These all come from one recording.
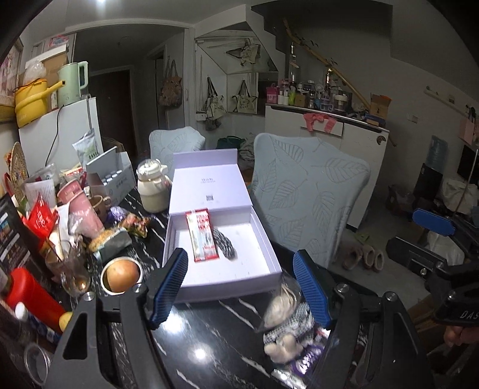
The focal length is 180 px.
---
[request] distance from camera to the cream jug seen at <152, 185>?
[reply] roughly 49.4cm
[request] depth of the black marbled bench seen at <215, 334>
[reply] roughly 25.6cm
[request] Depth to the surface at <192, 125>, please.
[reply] roughly 192.1cm
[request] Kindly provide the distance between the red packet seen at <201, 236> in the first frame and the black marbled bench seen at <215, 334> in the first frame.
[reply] roughly 23.2cm
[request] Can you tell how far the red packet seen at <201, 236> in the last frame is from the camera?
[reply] roughly 42.8cm
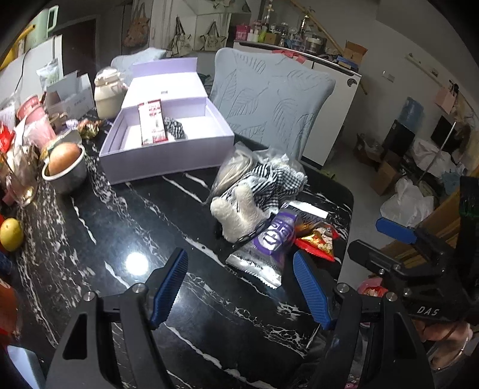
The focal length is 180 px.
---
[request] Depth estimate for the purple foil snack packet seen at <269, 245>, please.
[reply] roughly 17.7cm
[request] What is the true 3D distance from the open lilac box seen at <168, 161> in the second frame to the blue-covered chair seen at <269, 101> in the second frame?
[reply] roughly 45.0cm
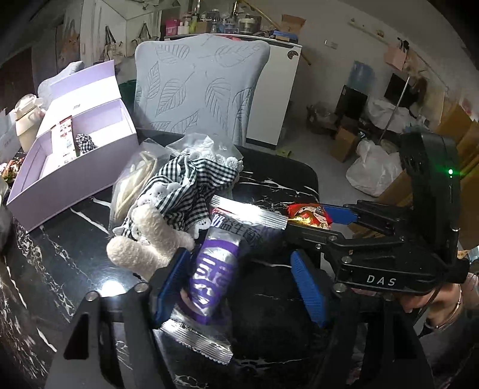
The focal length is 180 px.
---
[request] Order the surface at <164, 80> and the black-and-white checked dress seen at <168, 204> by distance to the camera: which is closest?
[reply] the black-and-white checked dress seen at <168, 204>
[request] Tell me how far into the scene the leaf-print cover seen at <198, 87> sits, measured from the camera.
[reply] roughly 45.4cm
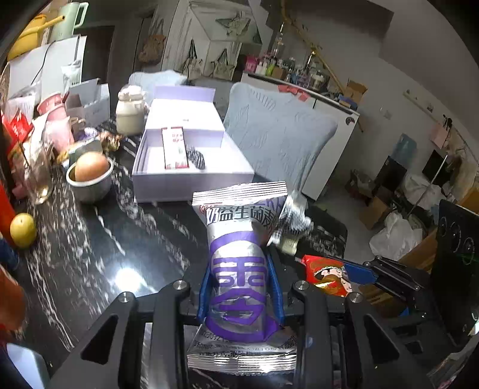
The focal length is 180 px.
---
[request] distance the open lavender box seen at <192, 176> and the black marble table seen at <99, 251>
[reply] roughly 19.3cm
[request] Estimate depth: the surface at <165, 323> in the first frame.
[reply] roughly 26.3cm
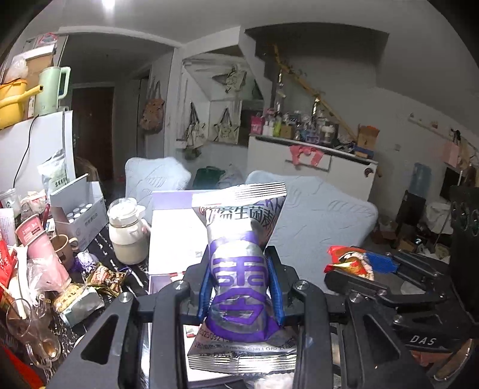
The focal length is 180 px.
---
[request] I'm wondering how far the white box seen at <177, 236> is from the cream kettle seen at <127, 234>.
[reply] roughly 12.1cm
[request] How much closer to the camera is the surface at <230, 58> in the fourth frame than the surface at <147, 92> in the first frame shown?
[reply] 54.6cm
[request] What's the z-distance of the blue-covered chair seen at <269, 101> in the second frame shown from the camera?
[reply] roughly 55.1cm
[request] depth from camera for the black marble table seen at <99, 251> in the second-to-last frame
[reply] roughly 20.0cm
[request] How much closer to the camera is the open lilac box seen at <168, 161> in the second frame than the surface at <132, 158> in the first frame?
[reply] 303.0cm
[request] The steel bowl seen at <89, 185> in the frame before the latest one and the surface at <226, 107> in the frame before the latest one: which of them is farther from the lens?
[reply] the surface at <226, 107> in the frame before the latest one
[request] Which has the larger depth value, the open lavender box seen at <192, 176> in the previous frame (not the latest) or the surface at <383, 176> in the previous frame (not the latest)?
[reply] the surface at <383, 176> in the previous frame (not the latest)
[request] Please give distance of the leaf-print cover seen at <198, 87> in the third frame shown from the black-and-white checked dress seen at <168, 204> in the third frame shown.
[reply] roughly 48.4cm
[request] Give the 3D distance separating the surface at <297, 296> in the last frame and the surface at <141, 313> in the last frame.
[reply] roughly 7.2cm
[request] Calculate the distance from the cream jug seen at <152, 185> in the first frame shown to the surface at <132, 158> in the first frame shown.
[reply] roughly 353.0cm
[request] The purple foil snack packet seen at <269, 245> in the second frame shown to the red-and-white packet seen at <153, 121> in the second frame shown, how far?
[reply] roughly 35.4cm
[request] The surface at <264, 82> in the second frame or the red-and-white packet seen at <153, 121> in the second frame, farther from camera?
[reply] the surface at <264, 82> in the second frame
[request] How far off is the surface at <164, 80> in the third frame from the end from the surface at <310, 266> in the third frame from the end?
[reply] roughly 61.3cm
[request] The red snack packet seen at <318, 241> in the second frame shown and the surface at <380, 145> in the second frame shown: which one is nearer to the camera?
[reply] the red snack packet seen at <318, 241> in the second frame shown
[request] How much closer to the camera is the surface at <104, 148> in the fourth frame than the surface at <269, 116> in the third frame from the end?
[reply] 106.1cm
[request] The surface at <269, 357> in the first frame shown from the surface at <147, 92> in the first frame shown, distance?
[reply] roughly 368.9cm
